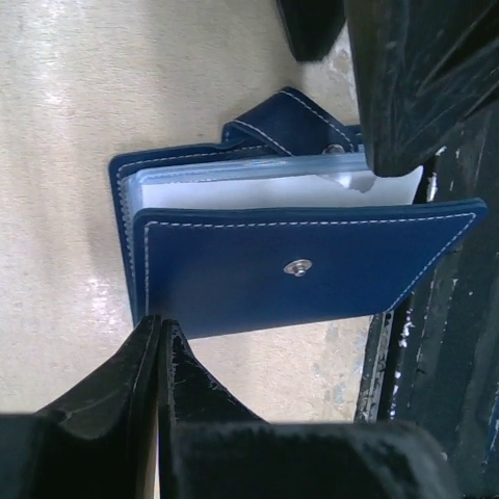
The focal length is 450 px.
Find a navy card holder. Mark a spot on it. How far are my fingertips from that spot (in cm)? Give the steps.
Where the fingertips would meet: pixel (160, 326), depth: about 14.8 cm
Navy card holder: pixel (273, 239), depth: about 12.8 cm
Ahead = object depth - fingertip depth = 12.8 - 14.8 = -2.0 cm
Right of the fingertips: about 3.3 cm
Down from the fingertips: about -2.8 cm
Straight-line distance = sqrt(ahead^2 + right^2 + down^2) = sqrt((-2.0)^2 + 3.3^2 + (-2.8)^2) = 4.8 cm
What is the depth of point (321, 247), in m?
0.133
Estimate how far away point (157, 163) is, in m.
0.159
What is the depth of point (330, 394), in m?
0.219
